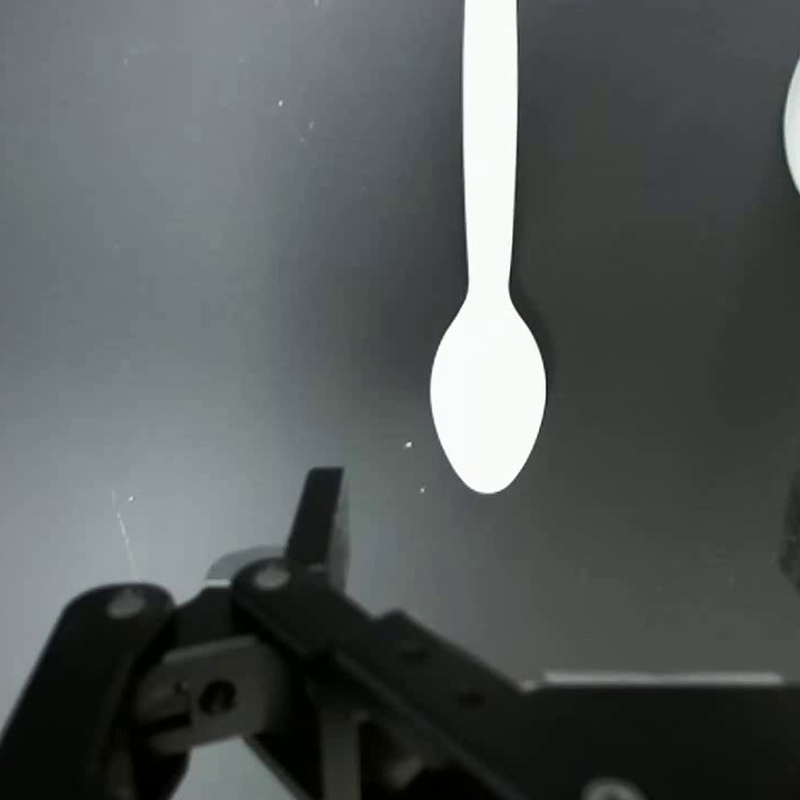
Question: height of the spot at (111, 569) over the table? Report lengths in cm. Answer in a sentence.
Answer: The spot at (111, 569) is 0.0 cm above the table.

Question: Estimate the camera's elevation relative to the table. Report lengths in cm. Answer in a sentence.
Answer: The lens's height over the table is 22.4 cm.

